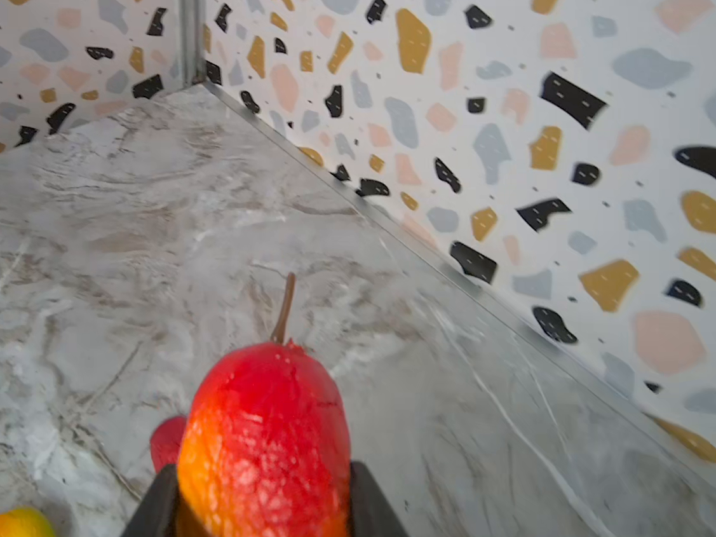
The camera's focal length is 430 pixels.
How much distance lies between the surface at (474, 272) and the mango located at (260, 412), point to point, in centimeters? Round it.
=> 49 cm
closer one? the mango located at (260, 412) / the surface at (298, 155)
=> The mango located at (260, 412)
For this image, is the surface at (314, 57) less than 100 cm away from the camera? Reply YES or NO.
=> YES
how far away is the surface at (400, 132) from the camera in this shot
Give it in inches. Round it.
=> 21 in
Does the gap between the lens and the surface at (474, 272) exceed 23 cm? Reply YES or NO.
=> YES
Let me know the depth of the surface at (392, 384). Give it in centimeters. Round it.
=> 42 cm
